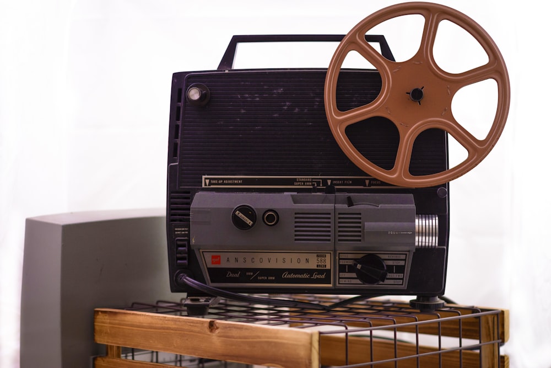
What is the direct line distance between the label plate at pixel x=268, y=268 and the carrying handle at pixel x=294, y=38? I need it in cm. 23.7 cm
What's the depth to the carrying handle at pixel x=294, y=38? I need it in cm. 84.3 cm
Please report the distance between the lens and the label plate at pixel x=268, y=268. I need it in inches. 31.6 in
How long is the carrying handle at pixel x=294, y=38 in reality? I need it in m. 0.163 m
